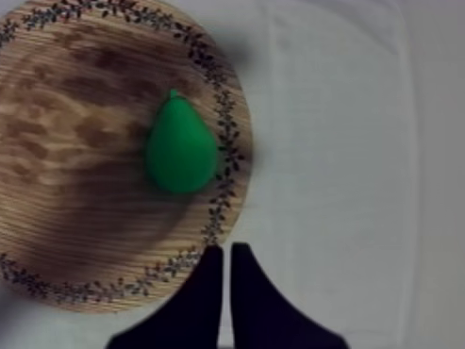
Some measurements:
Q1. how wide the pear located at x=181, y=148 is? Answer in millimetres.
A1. around 59 mm

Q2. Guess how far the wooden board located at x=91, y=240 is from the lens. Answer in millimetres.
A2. around 312 mm

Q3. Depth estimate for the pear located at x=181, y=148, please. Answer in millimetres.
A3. around 289 mm

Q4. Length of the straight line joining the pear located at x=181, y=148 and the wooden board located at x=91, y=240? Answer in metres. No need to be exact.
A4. around 0.12 m

